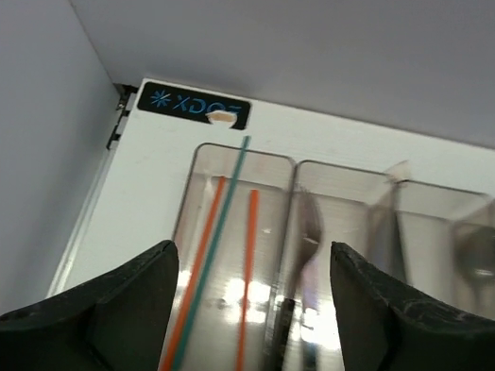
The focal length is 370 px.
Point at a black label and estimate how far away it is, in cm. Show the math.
Pixel: (190, 105)
Edges: (141, 95), (247, 116)
Size in the image = √((247 - 141)² + (116 - 95)²) = 108 px
Physical size ≈ 10.9 cm
Depth = focal length × physical size / size in the image = 370 × 10.9 / 108 = 37.3 cm
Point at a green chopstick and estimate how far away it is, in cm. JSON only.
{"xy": [179, 356], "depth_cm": 29.0}
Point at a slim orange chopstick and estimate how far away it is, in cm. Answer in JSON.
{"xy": [252, 216], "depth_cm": 33.1}
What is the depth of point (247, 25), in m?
0.289
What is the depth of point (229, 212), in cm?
33.3
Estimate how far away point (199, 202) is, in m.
0.333
